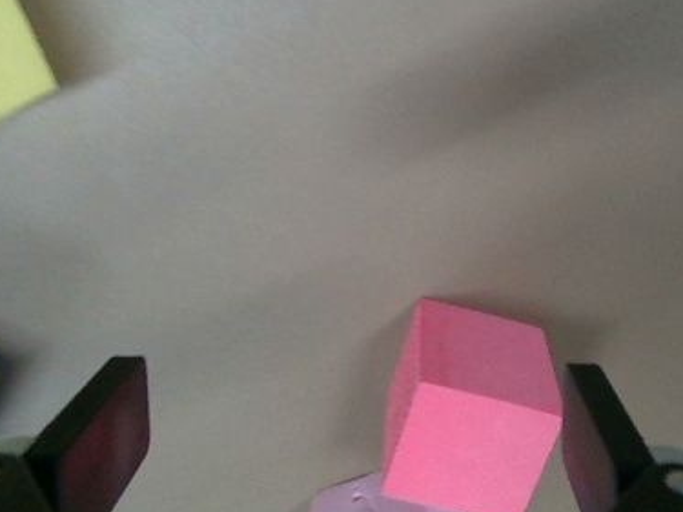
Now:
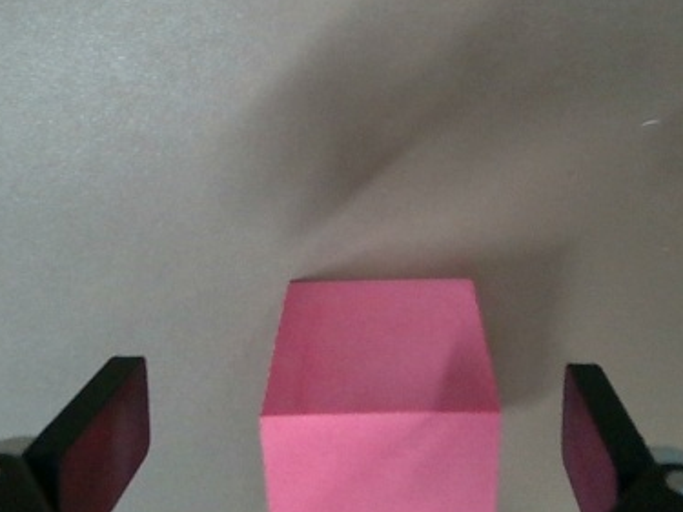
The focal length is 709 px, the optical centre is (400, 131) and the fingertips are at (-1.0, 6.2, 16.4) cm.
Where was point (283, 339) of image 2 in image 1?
[422, 335]
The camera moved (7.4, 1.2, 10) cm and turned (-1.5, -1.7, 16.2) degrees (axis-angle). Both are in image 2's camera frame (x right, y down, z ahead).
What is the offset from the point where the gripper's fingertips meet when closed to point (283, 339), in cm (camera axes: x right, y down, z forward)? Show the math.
In image 1: (422, 335)
Lens distortion: small
Without the rotation = (422, 335) rotated by (1.5, 1.7, -16.2) degrees = (496, 299)
Shift in x = 496 - 283 = 213 px
Pixels from centre = 496 - 400 = 96 px
Depth = (focal length * move right - pixels from centre * move ahead) / shift = (709 * 7.4 - 96 * 10) / 213 = (5246.6 - 960) / 213 = 4286.6 / 213 = 20.1 cm
Right of the camera = (x - centre x) * depth / focal length = (283 - 400) * 20.1 / 709 = -3.3 cm
Down from the camera = (y - centre y) * depth / focal length = (339 - 131) * 20.1 / 709 = 5.9 cm
From the fingertips = (right, down, depth) - fingertips = (-3.3, 5.9, 20.1) - (-1.0, 6.2, 16.4) = (-2.3, -0.3, 3.7) cm
Between the fingers? no
